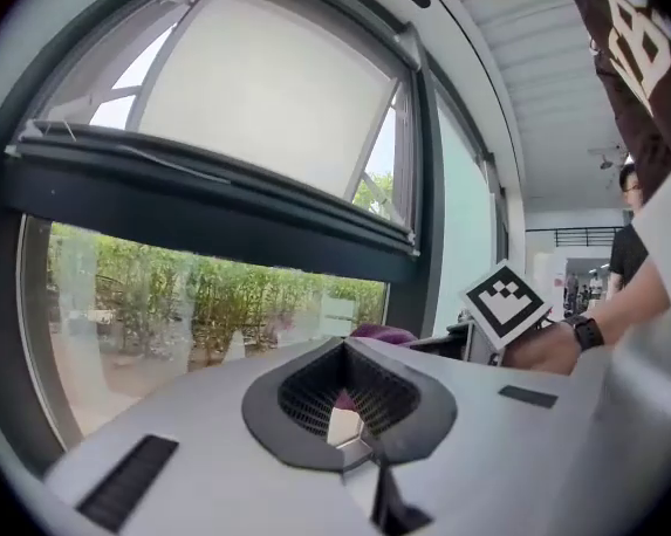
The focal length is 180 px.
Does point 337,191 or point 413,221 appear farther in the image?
point 337,191

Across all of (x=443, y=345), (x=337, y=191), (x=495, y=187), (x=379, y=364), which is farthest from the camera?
(x=495, y=187)

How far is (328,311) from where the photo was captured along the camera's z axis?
432 mm

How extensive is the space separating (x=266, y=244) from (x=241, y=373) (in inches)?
7.73

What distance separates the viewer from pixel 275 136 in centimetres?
44.3

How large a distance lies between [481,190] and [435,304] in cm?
145.8

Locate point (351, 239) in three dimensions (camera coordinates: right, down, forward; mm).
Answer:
(29, -51, 312)

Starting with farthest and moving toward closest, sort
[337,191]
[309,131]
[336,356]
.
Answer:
[337,191] → [309,131] → [336,356]

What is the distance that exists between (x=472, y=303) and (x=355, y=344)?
0.372ft

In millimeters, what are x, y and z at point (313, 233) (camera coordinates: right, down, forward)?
(-35, -55, 275)

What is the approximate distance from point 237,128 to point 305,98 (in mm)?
237

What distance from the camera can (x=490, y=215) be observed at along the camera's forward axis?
1.37m

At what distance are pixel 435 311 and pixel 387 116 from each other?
0.73 metres

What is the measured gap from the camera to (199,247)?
0.19 metres

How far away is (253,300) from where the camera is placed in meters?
0.34

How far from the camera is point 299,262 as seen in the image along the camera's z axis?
27.0 cm

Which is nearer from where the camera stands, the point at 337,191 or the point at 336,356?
the point at 336,356

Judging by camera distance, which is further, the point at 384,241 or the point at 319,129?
the point at 319,129

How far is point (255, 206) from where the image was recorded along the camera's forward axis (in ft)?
0.68

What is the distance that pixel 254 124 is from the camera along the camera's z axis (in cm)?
40.1

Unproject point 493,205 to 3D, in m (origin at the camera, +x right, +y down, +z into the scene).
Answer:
(1.675, -0.639, 1.409)

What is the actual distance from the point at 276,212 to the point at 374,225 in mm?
184

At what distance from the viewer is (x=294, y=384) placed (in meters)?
0.07
